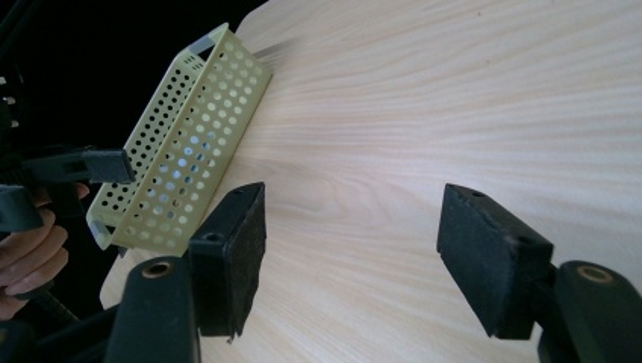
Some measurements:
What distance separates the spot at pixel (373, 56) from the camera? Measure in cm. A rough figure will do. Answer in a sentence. From the lens, the spot at pixel (373, 56) is about 30 cm away.
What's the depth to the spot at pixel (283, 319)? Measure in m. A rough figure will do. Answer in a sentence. The spot at pixel (283, 319) is at a depth of 0.24 m.
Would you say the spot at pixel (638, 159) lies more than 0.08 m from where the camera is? Yes.
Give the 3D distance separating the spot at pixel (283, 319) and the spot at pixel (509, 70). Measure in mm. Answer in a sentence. In the real scene, the spot at pixel (283, 319) and the spot at pixel (509, 70) are separated by 223 mm, point to point.
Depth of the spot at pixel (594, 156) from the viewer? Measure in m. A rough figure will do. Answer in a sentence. The camera is separated from the spot at pixel (594, 156) by 0.15 m.
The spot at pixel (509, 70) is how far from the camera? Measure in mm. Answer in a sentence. Along the camera's viewing axis, the spot at pixel (509, 70) is 198 mm out.
